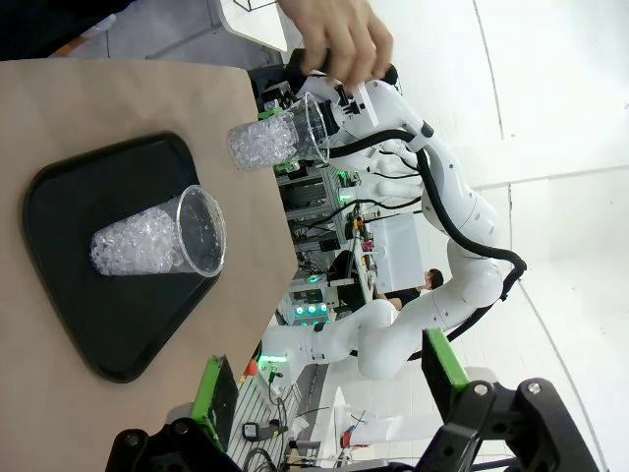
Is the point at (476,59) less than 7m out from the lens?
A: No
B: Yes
B
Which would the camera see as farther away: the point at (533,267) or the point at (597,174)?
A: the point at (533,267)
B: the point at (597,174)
A
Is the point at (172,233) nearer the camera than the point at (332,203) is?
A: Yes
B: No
A
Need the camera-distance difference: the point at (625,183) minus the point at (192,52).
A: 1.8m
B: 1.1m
B
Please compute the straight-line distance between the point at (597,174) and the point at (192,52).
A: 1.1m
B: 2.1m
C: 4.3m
C
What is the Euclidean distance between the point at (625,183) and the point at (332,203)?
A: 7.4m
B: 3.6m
B
